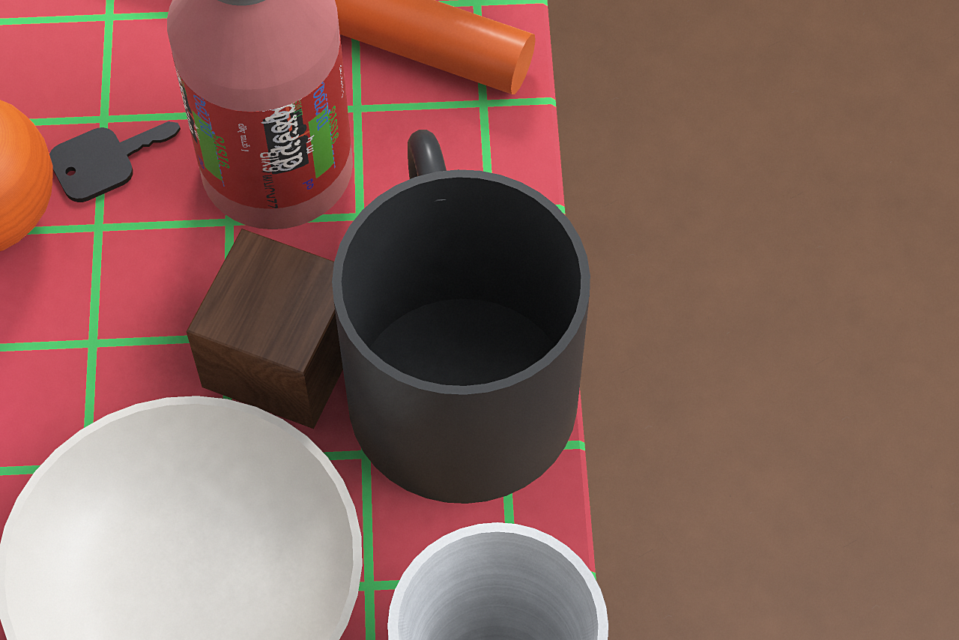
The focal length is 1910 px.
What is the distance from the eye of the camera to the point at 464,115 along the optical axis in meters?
0.746

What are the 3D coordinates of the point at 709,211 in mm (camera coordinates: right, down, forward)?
(220, -104, 1827)

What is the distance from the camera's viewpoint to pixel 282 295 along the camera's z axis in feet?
2.157

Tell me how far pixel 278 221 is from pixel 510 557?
7.38 inches

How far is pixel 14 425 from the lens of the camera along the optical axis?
68.3 cm

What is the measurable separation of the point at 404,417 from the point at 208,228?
147 mm

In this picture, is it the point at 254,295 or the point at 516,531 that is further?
the point at 254,295

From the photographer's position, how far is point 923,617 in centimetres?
163.5

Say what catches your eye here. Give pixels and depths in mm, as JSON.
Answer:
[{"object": "key", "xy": [101, 160], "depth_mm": 733}, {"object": "mug", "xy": [461, 320], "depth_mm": 698}]

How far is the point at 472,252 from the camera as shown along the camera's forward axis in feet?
2.207

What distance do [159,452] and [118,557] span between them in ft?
0.127

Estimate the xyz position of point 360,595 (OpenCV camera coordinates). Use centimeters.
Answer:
(-4.1, 9.4, 65.3)

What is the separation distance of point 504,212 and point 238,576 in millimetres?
154

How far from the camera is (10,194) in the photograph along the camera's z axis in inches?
26.76

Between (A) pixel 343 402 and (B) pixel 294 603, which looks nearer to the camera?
(B) pixel 294 603

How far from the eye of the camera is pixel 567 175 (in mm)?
1846

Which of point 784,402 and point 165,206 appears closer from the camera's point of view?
point 165,206

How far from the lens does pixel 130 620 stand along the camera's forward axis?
0.644 metres
